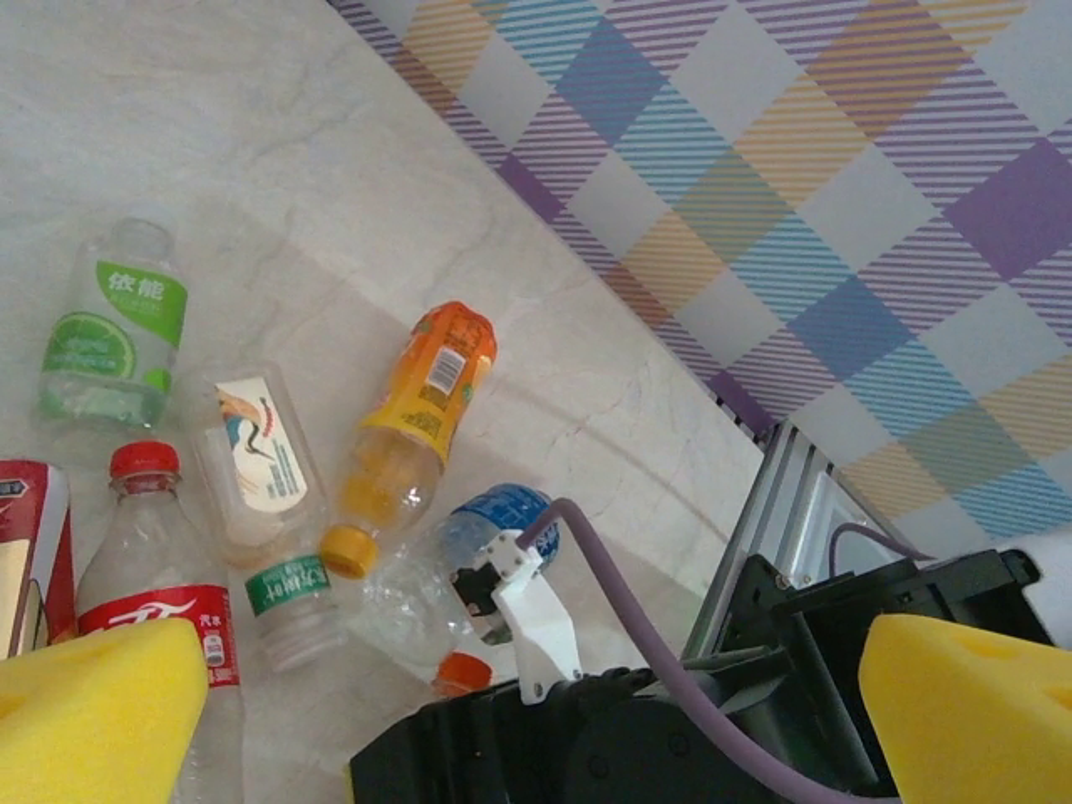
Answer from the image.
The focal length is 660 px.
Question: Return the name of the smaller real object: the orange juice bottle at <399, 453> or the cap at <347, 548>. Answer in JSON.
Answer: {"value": "cap"}

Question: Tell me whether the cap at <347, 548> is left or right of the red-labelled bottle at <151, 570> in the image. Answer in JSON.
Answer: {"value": "right"}

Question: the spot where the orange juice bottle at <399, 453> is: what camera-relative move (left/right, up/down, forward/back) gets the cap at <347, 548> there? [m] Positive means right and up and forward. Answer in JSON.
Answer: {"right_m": 0.020, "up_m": 0.049, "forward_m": 0.042}

